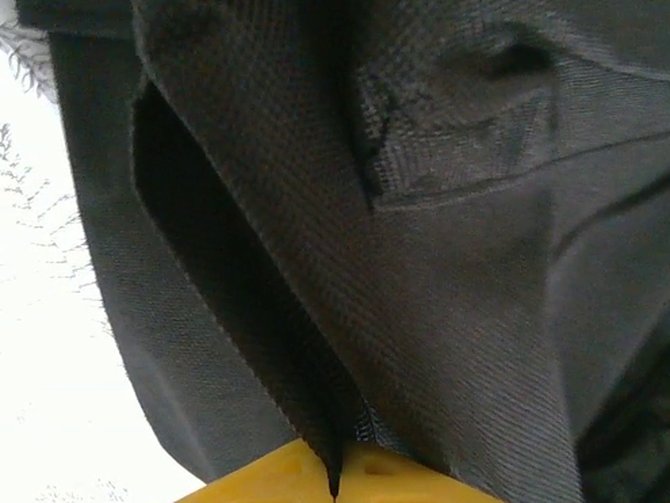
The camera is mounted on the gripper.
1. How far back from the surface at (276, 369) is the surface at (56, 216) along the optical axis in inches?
3.0 inches
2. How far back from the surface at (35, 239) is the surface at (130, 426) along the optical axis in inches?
1.5 inches
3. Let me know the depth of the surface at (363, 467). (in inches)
3.1 inches
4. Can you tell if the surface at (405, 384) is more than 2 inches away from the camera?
Yes
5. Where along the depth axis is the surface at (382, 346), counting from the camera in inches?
3.2 inches
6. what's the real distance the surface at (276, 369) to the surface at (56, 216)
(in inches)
4.4 inches
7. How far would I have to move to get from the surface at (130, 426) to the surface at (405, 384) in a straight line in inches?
5.8 inches
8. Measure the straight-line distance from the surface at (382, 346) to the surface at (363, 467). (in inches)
0.7 inches
